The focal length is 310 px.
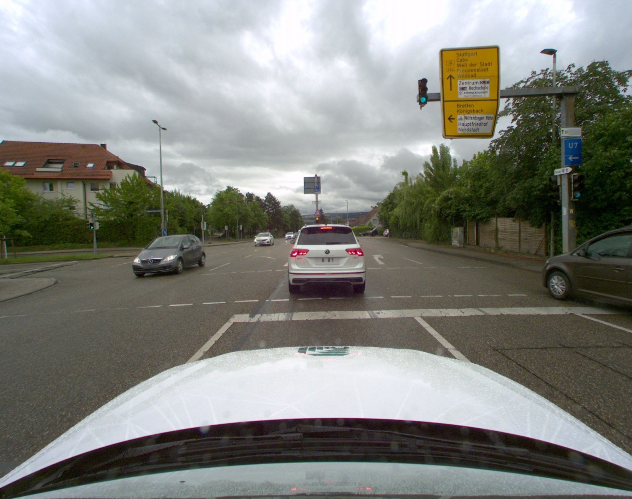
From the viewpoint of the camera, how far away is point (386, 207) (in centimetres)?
4861

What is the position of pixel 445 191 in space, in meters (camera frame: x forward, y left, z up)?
(21.34, -8.96, 3.99)

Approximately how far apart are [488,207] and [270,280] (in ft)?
50.0

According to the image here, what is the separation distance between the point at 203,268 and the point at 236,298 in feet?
25.4

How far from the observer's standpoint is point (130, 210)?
34801 millimetres

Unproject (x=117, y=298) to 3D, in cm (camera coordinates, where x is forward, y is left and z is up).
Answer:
(797, 494, -120)

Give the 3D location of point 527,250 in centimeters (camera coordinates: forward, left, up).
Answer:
(1543, -1044, -3)

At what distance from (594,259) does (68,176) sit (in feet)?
166

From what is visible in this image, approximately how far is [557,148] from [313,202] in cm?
2716

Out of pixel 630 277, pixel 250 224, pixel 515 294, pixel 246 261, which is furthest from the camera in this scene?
pixel 250 224

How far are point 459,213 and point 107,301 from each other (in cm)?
2118

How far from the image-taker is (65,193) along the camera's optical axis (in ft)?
131

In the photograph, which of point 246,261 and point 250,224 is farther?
point 250,224

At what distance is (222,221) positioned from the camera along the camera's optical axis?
62061mm

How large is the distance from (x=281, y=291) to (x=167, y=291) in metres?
3.30

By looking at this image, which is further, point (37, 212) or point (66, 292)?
point (37, 212)

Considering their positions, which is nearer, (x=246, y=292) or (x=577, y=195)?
(x=246, y=292)

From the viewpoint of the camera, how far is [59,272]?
17.9 meters

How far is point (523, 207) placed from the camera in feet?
48.2

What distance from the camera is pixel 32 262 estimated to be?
77.9 feet

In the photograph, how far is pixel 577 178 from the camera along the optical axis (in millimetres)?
10211

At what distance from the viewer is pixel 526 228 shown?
15425 millimetres

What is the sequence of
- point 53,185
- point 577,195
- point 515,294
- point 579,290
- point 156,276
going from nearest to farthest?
point 579,290 → point 515,294 → point 577,195 → point 156,276 → point 53,185
